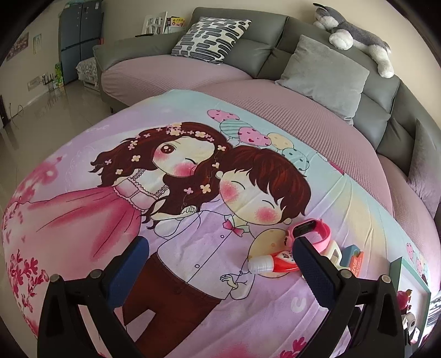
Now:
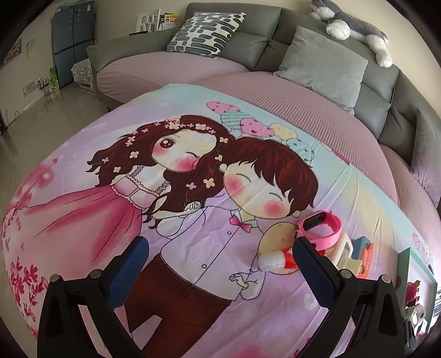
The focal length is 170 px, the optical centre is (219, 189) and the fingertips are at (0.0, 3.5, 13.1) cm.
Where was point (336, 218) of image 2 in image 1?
[326, 226]
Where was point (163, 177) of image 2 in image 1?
[162, 181]
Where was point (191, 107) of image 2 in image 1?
[192, 114]
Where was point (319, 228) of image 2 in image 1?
[309, 235]
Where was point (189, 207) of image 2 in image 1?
[185, 210]
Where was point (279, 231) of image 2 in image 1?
[270, 236]
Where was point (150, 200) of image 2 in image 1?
[149, 203]
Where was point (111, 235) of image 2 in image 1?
[111, 233]
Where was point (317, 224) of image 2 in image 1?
[307, 232]
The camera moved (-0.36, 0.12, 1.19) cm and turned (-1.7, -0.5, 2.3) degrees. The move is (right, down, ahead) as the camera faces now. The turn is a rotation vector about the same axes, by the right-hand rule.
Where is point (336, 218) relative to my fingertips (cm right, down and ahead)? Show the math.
In image 1: (326, 226)
Lens distortion: too large to triangulate
Depth ≈ 16.1 cm
Right of the camera ≈ 13.5 cm
Down from the camera ≈ 3.3 cm
Offset = (right, down, depth) - fingertips = (13.5, 3.3, 16.1) - (0.0, 3.5, 13.1) = (13.5, -0.2, 3.0) cm
Would closing now pinch that exact spot? no
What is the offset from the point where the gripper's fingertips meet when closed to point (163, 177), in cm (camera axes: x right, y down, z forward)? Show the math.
In image 1: (162, 181)
Lens distortion: small
Corrected for the turn = (162, 181) rotated by (1.7, 0.5, -2.3) degrees = (163, 178)
Shift in y = 178 - 177 = 1 px, too small to triangulate
Depth ≈ 19.3 cm
Right of the camera ≈ -6.7 cm
Down from the camera ≈ -1.5 cm
Offset = (right, down, depth) - fingertips = (-6.7, -1.5, 19.3) - (0.0, 3.5, 13.1) = (-6.7, -5.0, 6.2) cm
Would closing now pinch that exact spot? no
